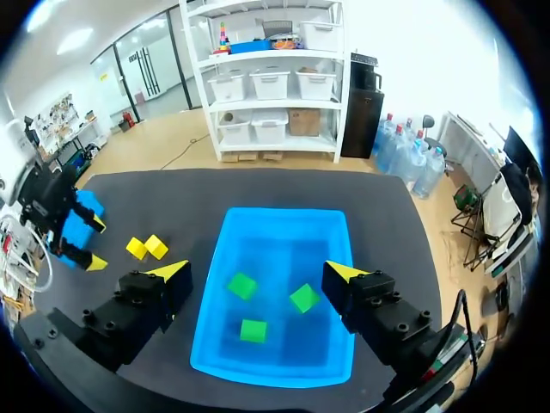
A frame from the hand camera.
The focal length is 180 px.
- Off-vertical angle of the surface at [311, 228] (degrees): 0
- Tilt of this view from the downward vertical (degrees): 39
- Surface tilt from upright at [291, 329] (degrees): 90
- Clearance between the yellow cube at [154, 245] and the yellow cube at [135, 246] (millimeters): 12
